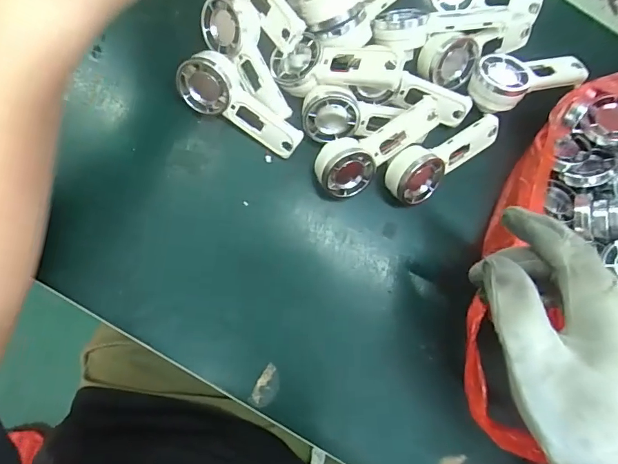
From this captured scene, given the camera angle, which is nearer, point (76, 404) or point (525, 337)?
point (525, 337)

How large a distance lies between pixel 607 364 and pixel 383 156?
0.571ft

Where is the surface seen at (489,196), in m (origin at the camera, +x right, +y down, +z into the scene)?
(0.137, -0.027, 0.335)

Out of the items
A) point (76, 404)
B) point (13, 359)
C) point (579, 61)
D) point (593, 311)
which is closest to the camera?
point (593, 311)

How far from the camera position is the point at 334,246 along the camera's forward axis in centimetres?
35.1

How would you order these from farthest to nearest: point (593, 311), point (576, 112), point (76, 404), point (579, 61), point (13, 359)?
point (13, 359)
point (76, 404)
point (579, 61)
point (576, 112)
point (593, 311)

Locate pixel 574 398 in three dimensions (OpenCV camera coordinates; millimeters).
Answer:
(127, 80, 211)

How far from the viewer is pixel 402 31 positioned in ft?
0.997

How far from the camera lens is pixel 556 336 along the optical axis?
0.218m

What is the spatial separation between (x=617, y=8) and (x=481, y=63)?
0.149 meters

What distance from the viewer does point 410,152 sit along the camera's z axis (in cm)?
30.0

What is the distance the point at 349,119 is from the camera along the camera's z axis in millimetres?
306

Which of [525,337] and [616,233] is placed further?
[616,233]

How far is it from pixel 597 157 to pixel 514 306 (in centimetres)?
17.3

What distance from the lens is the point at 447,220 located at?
1.096 feet

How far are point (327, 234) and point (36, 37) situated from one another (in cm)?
22.3

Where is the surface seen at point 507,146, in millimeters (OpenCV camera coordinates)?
(149, -64, 330)

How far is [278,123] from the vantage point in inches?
11.97

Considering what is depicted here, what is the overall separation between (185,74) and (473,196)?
0.226 meters

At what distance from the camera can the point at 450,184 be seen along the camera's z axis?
1.093ft

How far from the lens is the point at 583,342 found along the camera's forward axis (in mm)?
209

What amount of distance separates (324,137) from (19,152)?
0.183 m

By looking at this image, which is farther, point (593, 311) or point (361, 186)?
point (361, 186)
